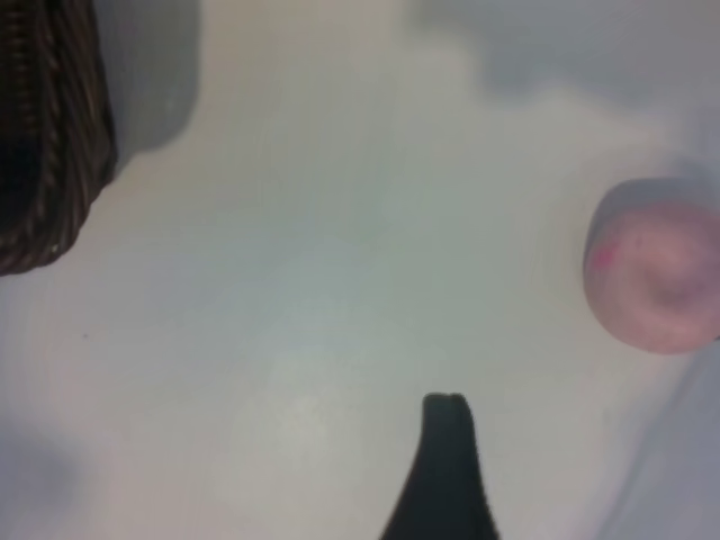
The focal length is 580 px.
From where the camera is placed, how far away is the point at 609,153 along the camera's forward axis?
223 mm

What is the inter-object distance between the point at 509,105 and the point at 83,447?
21.9 centimetres

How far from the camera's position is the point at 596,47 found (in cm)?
22.2

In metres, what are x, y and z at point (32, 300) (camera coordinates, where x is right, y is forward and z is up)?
(-0.135, 0.238, -0.018)

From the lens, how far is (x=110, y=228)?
23.5cm

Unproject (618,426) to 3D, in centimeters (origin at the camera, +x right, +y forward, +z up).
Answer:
(9.9, 22.6, -6.6)

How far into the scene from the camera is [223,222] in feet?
0.76

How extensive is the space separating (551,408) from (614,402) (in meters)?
0.02

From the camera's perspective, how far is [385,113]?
22.7 cm

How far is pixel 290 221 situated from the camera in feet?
0.76

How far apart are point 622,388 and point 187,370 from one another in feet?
0.57

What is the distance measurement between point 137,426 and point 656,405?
206 mm

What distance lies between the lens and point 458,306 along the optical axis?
0.748ft

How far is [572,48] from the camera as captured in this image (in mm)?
222

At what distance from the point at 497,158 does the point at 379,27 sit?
0.225 feet

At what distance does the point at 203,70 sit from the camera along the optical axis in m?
0.23

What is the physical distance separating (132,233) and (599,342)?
19.0 cm

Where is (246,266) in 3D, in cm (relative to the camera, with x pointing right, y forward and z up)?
(-4.7, 23.2, -0.3)
